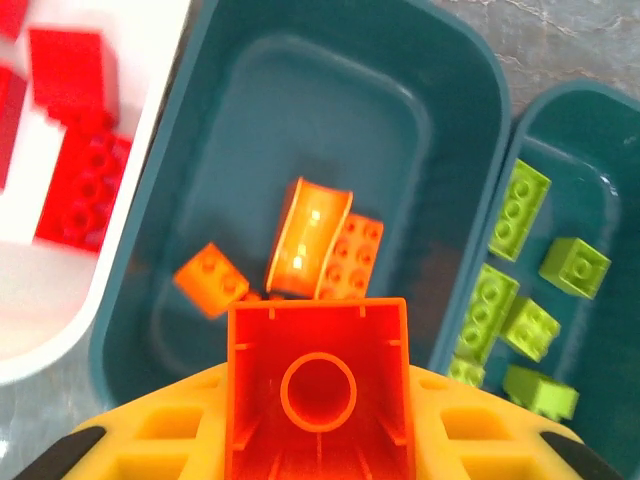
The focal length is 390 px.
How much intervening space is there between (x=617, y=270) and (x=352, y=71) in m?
0.24

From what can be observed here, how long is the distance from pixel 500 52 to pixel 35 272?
0.33 m

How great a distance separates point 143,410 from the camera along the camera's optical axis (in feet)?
0.22

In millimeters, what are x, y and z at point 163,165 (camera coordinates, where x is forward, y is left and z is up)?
(174, 67, 34)

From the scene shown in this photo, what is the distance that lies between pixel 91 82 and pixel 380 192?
173 millimetres

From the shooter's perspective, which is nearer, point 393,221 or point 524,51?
point 393,221

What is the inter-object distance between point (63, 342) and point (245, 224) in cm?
11.3

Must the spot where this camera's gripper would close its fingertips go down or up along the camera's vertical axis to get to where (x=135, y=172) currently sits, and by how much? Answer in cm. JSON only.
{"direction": "up", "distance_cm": 6.4}

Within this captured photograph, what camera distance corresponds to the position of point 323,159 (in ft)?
0.82

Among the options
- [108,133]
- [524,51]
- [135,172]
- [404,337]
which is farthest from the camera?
[524,51]

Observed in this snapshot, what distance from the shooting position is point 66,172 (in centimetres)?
19.7

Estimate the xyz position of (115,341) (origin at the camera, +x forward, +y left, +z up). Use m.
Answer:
(0.179, 0.092, -0.046)

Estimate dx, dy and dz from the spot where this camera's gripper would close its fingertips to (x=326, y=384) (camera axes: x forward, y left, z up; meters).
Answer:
(-0.014, -0.001, 0.006)

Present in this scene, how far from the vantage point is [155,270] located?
0.724 feet

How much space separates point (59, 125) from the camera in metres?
0.21

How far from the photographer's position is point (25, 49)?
0.21m

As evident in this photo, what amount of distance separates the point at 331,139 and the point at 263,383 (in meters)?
0.20

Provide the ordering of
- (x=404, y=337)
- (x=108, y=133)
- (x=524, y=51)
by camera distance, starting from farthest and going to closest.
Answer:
(x=524, y=51)
(x=108, y=133)
(x=404, y=337)

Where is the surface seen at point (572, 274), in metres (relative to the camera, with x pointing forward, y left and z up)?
(0.275, -0.182, -0.024)

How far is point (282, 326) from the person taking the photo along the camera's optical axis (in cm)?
7.8

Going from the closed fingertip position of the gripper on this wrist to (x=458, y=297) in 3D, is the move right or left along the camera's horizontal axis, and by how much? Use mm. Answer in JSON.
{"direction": "right", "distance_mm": 74}

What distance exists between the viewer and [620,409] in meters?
0.27

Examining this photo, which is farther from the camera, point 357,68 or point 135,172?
point 357,68

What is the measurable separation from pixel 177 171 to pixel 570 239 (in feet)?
0.87

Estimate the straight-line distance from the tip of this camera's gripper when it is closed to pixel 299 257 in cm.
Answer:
13.6

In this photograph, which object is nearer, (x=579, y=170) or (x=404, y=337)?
(x=404, y=337)

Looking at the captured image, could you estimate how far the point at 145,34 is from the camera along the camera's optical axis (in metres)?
0.22
